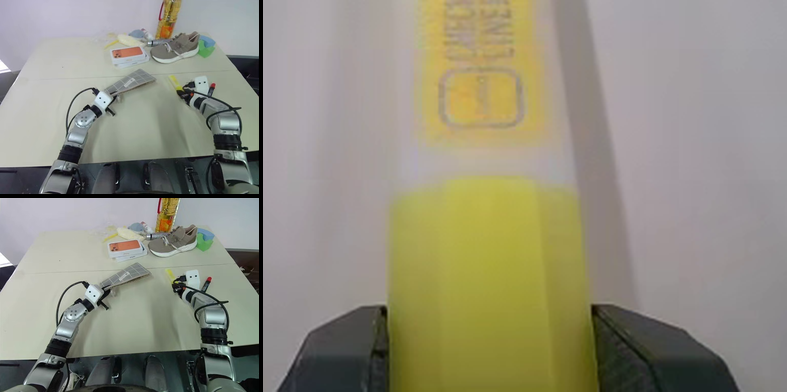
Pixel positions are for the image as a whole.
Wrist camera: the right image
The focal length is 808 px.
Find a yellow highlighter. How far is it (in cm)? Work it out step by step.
Location: (478, 135)
Edges: (402, 172), (575, 170)
Apparent size = √((575 - 402)² + (172 - 170)²) = 173 px
Physical size ≈ 2.2 cm
Depth = focal length × physical size / apparent size = 808 × 2.2 / 173 = 10.3 cm
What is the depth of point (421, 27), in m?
0.113
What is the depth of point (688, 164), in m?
0.132
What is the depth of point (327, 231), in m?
0.124
